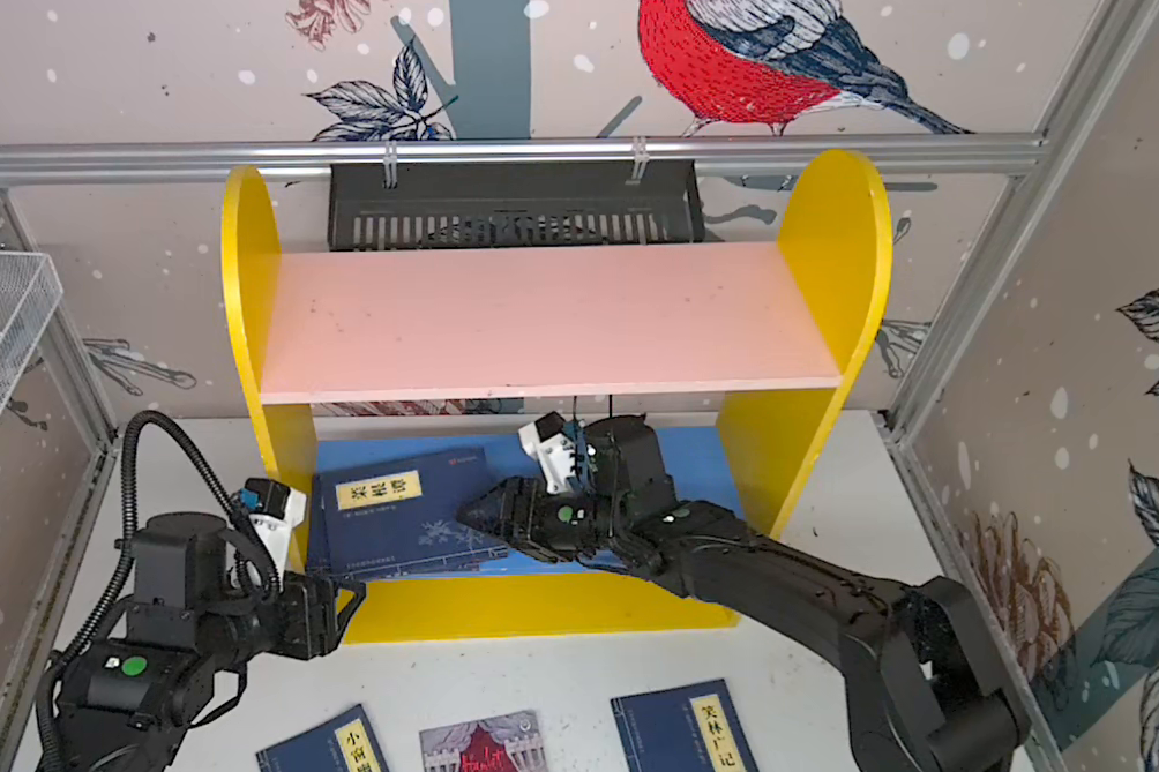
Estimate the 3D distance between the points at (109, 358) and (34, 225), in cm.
21.4
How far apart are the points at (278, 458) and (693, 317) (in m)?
0.40
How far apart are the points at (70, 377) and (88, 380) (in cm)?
3.2
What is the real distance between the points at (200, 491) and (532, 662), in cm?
47.0
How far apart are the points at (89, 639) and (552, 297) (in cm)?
48.2
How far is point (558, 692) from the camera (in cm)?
95.3
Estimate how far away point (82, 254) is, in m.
1.06
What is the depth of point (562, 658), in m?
0.98
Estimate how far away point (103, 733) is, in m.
0.51
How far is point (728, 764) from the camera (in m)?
0.89
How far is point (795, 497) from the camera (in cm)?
82.9
